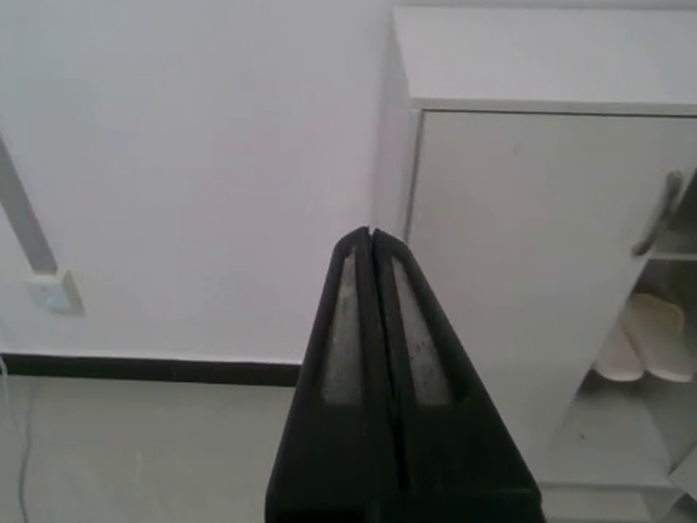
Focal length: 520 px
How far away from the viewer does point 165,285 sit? About 949 mm
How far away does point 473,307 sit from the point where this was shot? About 568 mm
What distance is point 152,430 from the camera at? About 1043 mm
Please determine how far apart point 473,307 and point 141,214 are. About 566 mm
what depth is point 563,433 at About 913 mm
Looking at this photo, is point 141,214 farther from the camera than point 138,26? Yes
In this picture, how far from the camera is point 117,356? About 1079 mm
